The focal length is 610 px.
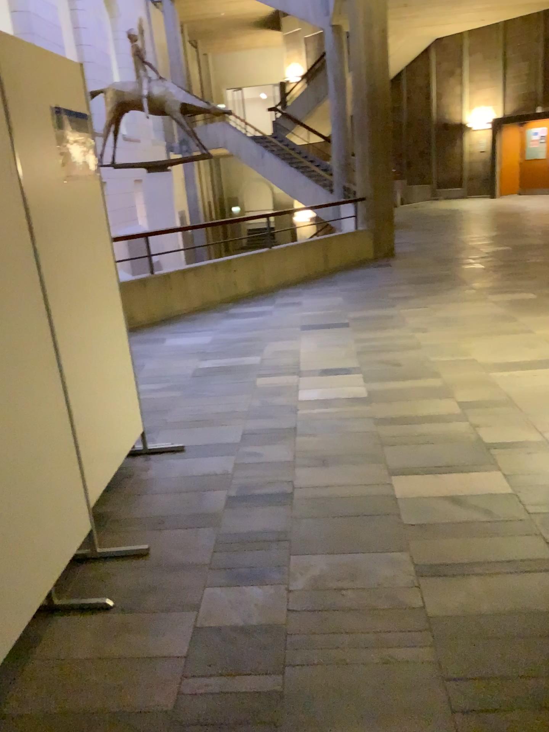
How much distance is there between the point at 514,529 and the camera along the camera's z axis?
7.70 feet

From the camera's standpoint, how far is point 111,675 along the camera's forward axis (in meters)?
1.82

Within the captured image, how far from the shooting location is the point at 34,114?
2264 millimetres

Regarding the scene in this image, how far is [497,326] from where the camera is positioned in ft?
16.2

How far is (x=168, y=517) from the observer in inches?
104

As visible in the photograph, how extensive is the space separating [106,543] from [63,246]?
1.22m

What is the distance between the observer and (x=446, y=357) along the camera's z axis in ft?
14.4

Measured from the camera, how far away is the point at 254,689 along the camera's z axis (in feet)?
5.69

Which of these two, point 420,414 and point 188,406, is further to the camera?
point 188,406

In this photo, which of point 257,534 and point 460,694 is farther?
point 257,534

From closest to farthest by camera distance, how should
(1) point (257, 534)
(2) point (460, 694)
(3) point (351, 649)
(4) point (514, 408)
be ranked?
(2) point (460, 694), (3) point (351, 649), (1) point (257, 534), (4) point (514, 408)

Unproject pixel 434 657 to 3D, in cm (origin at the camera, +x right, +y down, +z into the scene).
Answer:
(47, 88, 178)

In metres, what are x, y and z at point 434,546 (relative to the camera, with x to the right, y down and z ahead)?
(0.61, 0.71, 2.29)

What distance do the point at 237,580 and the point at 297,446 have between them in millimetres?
1117

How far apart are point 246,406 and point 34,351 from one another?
1.93 meters

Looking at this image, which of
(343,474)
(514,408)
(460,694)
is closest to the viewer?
(460,694)

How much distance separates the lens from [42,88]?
7.73ft

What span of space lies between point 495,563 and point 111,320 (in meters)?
2.04

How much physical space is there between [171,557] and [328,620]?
70 centimetres

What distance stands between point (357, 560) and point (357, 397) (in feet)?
5.43

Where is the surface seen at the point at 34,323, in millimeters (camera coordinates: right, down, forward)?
(-812, -118, 2068)

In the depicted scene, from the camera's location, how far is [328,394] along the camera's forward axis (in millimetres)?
3908

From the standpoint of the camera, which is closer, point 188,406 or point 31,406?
point 31,406
